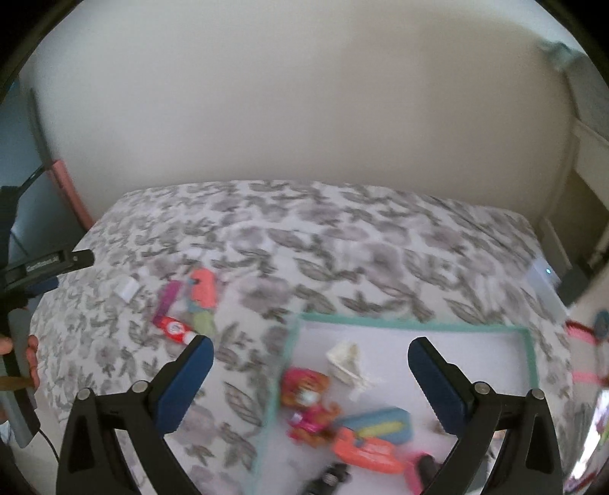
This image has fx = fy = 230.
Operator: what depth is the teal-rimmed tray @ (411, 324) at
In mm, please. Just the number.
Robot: 221
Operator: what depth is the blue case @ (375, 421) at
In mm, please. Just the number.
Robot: 172
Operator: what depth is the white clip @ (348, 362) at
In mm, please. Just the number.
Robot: 188
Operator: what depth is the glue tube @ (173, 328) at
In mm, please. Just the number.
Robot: 260
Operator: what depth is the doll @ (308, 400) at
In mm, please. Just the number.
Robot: 181
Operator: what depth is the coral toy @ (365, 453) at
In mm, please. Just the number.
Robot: 150
